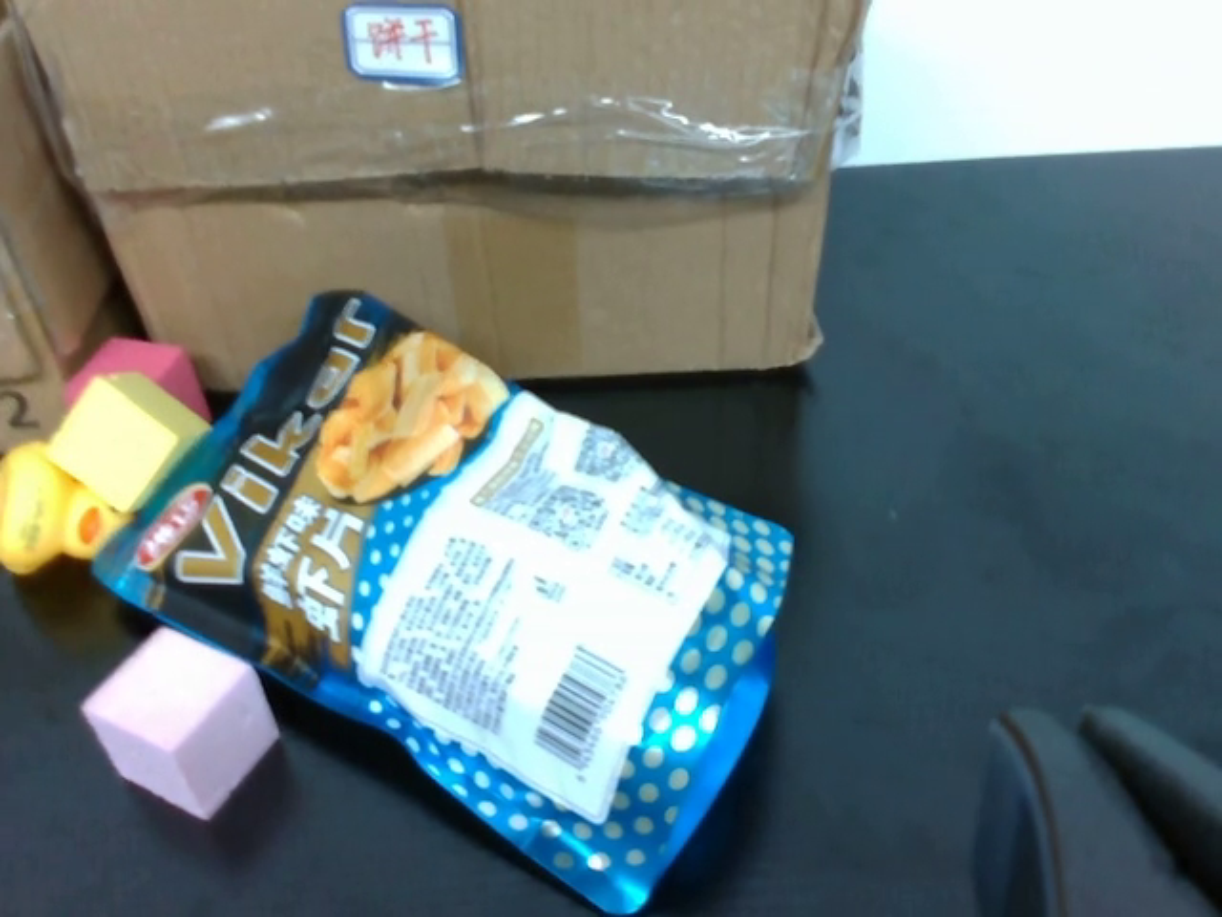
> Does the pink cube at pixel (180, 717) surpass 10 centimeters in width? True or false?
False
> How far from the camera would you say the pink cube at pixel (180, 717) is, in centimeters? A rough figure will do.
34 centimeters
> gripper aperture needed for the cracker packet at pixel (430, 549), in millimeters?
113 millimeters
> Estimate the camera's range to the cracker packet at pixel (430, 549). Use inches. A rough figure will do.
13 inches
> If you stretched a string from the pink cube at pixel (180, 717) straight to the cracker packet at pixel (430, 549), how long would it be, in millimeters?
88 millimeters
